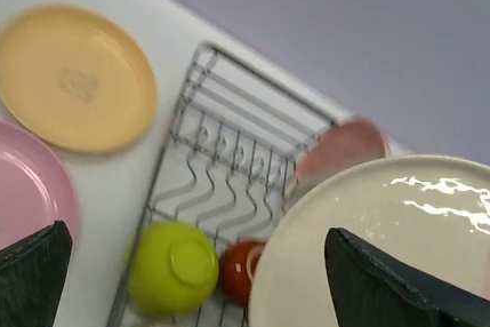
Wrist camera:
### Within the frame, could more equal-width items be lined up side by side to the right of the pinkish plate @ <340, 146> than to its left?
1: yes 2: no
2

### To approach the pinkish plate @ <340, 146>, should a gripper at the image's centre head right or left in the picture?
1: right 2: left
1

